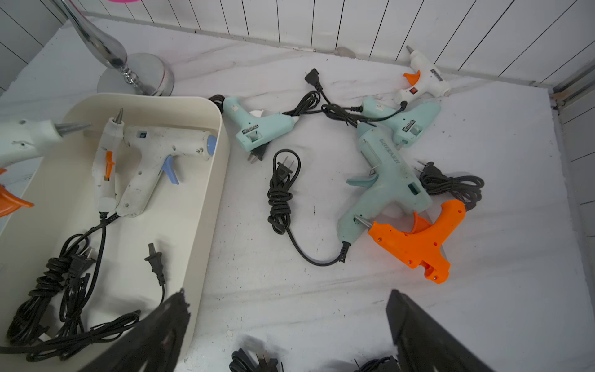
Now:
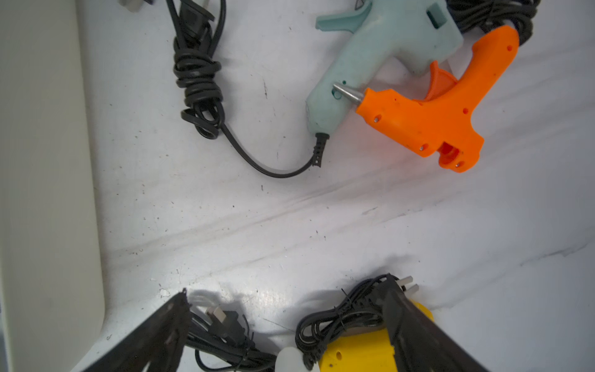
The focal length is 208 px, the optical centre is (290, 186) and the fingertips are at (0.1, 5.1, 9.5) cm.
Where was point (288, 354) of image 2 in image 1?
out of view
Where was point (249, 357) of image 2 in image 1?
out of view
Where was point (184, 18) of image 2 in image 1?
[278, 172]
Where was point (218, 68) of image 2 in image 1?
[290, 198]
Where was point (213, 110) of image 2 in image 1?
[283, 218]
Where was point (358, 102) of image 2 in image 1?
[369, 228]
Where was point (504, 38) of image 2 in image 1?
[455, 205]
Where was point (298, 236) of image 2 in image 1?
[325, 310]
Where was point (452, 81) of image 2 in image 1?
[427, 224]
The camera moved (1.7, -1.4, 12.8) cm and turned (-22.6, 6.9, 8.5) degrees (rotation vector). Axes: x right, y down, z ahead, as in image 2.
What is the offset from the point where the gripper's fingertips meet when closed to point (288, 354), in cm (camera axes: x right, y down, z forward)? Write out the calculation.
Match in image 1: out of view, so can't triangulate
Estimated depth ≈ 16.9 cm
Right of the camera ≈ -0.1 cm
Down from the camera ≈ 12.8 cm
From the fingertips = (right, down, depth) − fingertips = (-0.1, 12.8, 16.9) − (0.1, 5.1, 9.5) = (-0.2, 7.7, 7.4) cm
Would closing now pinch that exact spot? no
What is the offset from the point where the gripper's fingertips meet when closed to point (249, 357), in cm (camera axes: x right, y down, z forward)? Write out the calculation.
Match in image 1: out of view, so can't triangulate
Estimated depth ≈ 17.6 cm
Right of the camera ≈ -3.4 cm
Down from the camera ≈ 13.5 cm
From the fingertips = (right, down, depth) − fingertips = (-3.4, 13.5, 17.6) − (0.1, 5.1, 9.5) = (-3.5, 8.4, 8.1) cm
Would closing now pinch that exact spot? no
